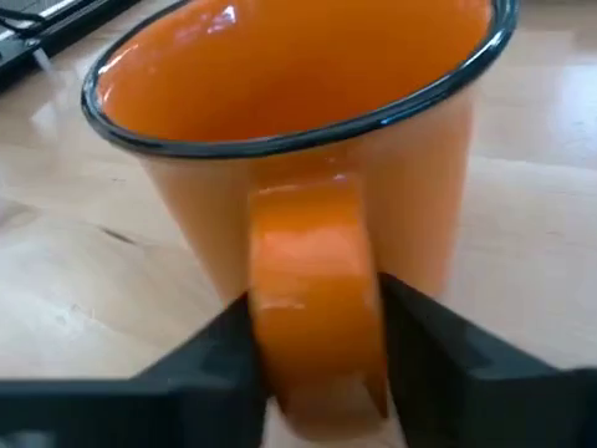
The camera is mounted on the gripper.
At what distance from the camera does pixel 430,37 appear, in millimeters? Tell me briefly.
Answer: The range from the camera to pixel 430,37 is 111 millimeters.
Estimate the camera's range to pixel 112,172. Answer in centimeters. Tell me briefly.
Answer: From where the picture was taken, pixel 112,172 is about 25.2 centimeters away.
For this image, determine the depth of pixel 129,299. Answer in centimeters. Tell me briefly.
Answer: Pixel 129,299 appears at a camera distance of 17.7 centimeters.
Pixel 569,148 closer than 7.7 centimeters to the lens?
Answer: no
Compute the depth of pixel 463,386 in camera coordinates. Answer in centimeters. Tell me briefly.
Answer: The z-distance from the camera to pixel 463,386 is 6.5 centimeters.
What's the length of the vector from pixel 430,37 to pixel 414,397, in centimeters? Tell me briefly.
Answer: As the crow flies, pixel 430,37 to pixel 414,397 is 9.1 centimeters.
